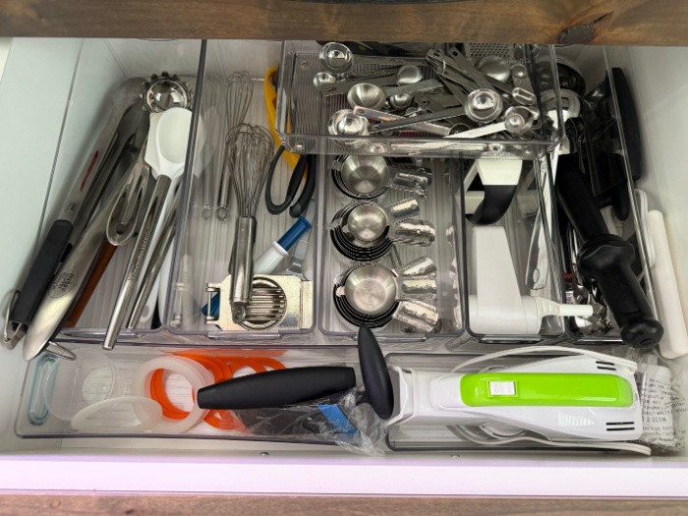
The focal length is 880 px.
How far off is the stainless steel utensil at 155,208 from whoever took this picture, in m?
0.953 m
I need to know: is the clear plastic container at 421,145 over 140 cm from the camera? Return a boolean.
false
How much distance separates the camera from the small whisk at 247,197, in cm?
100.2 cm
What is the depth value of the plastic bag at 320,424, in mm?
924 mm
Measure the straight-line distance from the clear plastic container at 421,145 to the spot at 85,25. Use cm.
36.0 cm
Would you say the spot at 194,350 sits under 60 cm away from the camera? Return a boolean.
false
